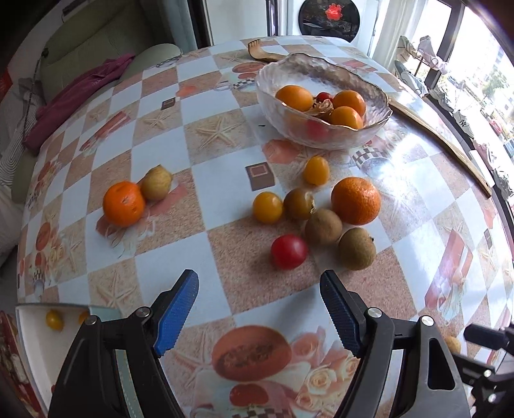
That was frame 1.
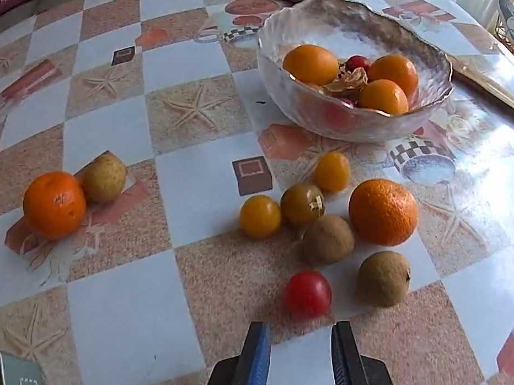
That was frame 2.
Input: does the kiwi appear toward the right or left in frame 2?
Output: right
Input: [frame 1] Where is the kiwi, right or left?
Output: right
